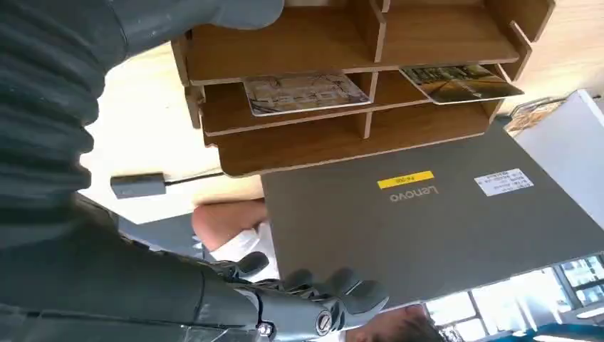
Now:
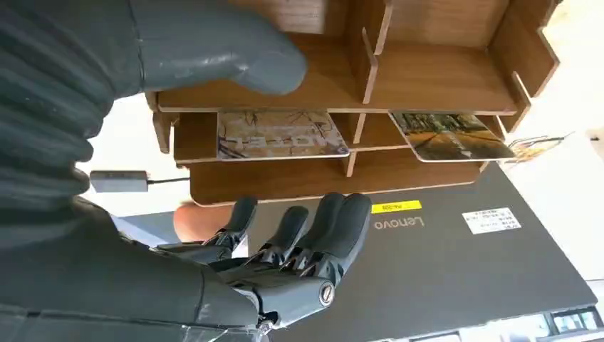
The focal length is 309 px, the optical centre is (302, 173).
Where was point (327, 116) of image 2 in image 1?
[343, 76]
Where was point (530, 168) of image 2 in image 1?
[535, 134]
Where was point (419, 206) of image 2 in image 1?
[431, 176]
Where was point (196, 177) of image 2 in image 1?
[227, 149]
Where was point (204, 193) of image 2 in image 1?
[233, 164]
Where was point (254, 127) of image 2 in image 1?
[280, 89]
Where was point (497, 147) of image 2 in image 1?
[504, 88]
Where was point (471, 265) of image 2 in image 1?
[488, 225]
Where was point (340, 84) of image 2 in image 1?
[352, 47]
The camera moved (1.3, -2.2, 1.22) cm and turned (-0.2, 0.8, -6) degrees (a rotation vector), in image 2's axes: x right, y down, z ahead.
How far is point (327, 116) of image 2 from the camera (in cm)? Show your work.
Same point in image 1: (343, 76)
Lens distortion: small
Corrected for the turn = (343, 76) rotated by (0.2, -0.8, 6) degrees = (349, 80)
Disparity in y = 80 - 116 = -36 px
Pixels from centre = 80 - 173 = -93 px
Depth = (focal length * move down - pixels from centre * move ahead) / disparity = (309 * (-2.2) - (-93) * 1.22) / (-36) = (-679.8 - (-113.46)) / (-36) = -566.34 / (-36) = 15.7 cm
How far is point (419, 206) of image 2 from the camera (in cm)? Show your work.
Same point in image 1: (431, 176)
Lens distortion: small
Corrected for the turn = (431, 176) rotated by (0.2, -0.8, 6) degrees = (425, 188)
Disparity in y = 188 - 206 = -18 px
Pixels from centre = 188 - 173 = 15 px
Depth = (focal length * move down - pixels from centre * move ahead) / disparity = (309 * (-2.2) - 15 * 1.22) / (-18) = (-679.8 - 18.3) / (-18) = -698.1 / (-18) = 38.8 cm
